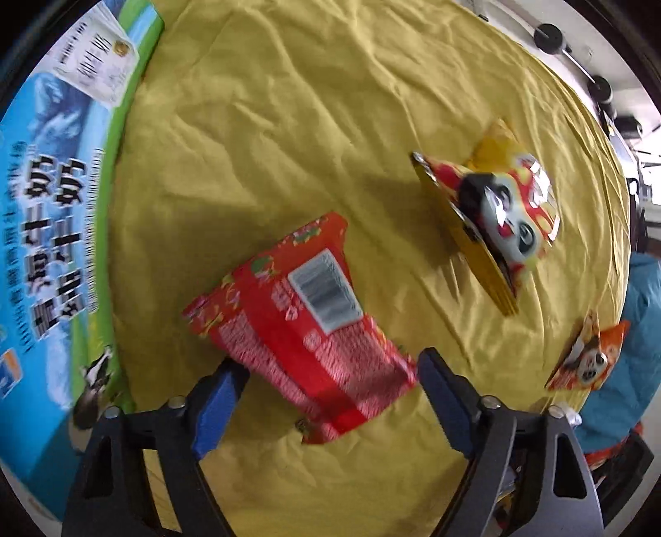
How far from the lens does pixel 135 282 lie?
99 mm

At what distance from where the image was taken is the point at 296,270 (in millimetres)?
91

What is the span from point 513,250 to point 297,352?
0.301 ft

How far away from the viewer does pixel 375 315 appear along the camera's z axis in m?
0.117

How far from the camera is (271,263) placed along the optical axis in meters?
0.096

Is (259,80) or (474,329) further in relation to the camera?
(474,329)

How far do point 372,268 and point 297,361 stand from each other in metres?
0.051

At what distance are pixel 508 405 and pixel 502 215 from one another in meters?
0.158

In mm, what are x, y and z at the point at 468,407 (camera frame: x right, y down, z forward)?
(45, 41, 67)

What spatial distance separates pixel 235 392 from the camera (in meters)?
0.093

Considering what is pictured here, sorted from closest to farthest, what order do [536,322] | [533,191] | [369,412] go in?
1. [533,191]
2. [369,412]
3. [536,322]

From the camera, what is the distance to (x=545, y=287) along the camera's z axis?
12.3 centimetres

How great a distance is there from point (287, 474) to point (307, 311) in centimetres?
14.0

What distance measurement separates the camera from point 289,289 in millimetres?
90

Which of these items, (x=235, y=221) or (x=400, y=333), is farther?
(x=400, y=333)

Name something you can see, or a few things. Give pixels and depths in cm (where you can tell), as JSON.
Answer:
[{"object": "cardboard box", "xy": [54, 215]}, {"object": "orange panda bag", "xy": [587, 359]}, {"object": "red snack packet", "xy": [306, 326], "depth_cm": 9.1}, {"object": "yellow panda snack bag", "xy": [496, 219], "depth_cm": 7.6}]

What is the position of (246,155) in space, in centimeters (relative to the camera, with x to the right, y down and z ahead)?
(-3.5, -5.2, 9.1)

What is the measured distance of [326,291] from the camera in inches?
3.60
